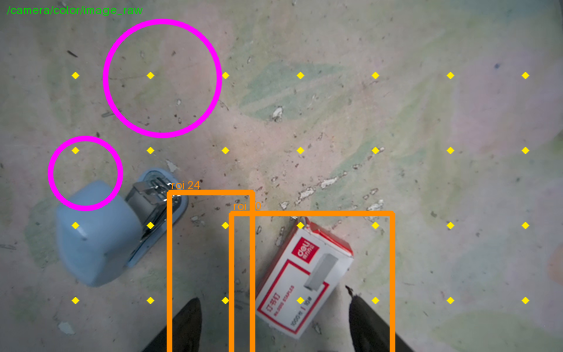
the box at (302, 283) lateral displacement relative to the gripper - 1.5 cm to the right.
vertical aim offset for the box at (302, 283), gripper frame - 0.5 cm up.
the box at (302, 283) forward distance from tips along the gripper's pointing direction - 0.7 cm.
